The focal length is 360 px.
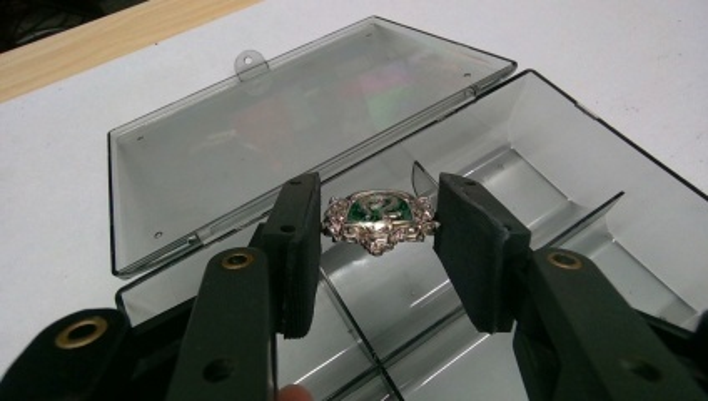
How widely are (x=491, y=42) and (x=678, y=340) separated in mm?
213

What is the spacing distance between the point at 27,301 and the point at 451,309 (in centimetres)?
18.8

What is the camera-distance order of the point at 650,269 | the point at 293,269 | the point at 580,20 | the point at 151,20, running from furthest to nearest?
the point at 151,20
the point at 580,20
the point at 650,269
the point at 293,269

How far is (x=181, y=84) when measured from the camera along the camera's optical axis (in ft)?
0.76

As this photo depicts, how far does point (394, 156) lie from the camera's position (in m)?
0.15

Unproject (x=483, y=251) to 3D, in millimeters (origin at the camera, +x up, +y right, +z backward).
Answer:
(-12, 29, -81)

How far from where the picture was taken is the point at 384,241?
0.09 meters

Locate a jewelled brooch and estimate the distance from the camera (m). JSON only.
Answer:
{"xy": [379, 219], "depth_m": 0.094}

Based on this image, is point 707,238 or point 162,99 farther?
point 162,99

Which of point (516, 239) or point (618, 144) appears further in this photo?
point (618, 144)

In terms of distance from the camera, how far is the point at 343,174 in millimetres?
140

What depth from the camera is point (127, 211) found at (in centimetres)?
15.6

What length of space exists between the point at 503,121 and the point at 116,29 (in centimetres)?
32.6

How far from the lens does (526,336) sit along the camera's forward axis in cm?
7.2

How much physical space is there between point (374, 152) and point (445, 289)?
6.4cm

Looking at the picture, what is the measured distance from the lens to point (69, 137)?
0.701ft

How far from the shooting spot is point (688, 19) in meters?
0.23

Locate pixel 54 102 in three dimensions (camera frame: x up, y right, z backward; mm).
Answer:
(62, -192, -230)
